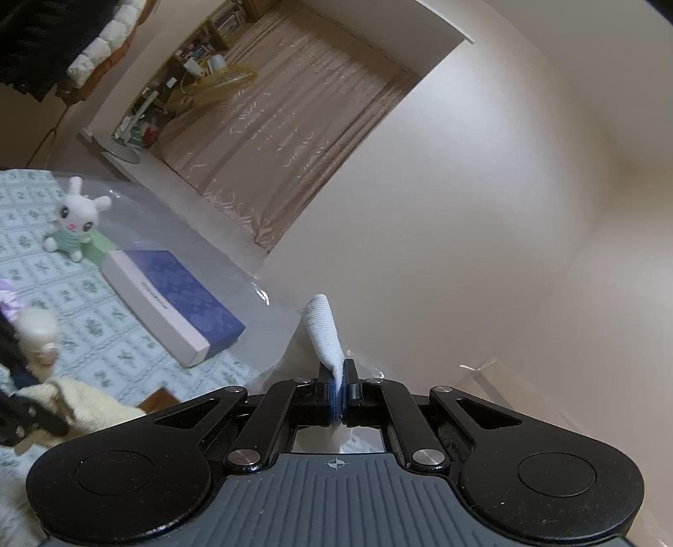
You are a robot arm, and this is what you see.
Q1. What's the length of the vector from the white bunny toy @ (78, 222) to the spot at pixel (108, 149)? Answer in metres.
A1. The white bunny toy @ (78, 222) and the spot at pixel (108, 149) sit about 1.24 m from each other.

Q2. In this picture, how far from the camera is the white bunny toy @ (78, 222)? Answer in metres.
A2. The white bunny toy @ (78, 222) lies at roughly 0.50 m from the camera.

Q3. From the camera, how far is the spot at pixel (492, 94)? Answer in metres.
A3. The picture puts the spot at pixel (492, 94) at a depth of 1.30 m.

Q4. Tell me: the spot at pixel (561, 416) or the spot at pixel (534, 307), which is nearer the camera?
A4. For the spot at pixel (561, 416) versus the spot at pixel (534, 307), closer to the camera is the spot at pixel (561, 416).

